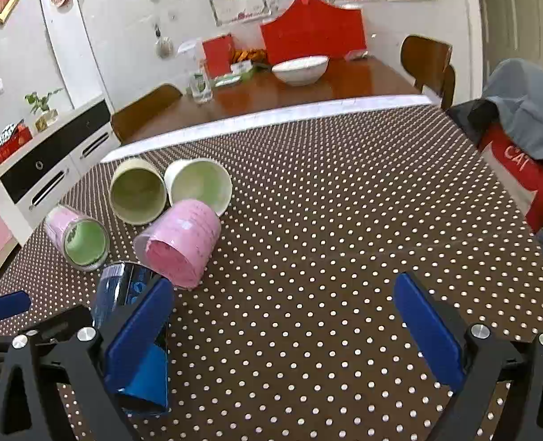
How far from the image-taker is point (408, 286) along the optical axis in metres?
0.096

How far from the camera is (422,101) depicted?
443mm

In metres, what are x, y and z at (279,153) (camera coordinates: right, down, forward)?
(0.012, -0.101, 0.404)

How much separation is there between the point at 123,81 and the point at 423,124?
1657mm

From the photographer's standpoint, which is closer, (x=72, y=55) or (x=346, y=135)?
(x=346, y=135)

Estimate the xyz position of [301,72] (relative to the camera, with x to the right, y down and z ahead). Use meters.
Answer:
(0.080, -0.402, 0.670)

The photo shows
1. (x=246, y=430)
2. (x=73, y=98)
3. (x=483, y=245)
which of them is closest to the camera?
(x=246, y=430)

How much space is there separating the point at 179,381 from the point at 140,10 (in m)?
1.647

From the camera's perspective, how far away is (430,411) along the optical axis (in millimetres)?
117

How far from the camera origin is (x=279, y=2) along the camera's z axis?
973 mm

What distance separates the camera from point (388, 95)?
1.651 feet

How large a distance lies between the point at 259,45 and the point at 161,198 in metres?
1.128

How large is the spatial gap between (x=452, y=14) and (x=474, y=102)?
934mm

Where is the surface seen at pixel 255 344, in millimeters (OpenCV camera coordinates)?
(-13, 94, 192)

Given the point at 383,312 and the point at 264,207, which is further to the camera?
the point at 264,207

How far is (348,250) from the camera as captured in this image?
238 millimetres

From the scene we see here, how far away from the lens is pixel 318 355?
0.569ft

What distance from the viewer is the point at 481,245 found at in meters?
0.190

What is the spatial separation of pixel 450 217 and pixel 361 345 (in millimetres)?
153

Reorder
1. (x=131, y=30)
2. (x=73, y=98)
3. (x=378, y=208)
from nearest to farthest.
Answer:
(x=378, y=208), (x=131, y=30), (x=73, y=98)

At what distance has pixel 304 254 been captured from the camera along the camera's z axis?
24.8 centimetres

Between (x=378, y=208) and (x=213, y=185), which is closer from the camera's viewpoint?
(x=378, y=208)

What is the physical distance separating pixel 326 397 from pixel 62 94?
213.0cm
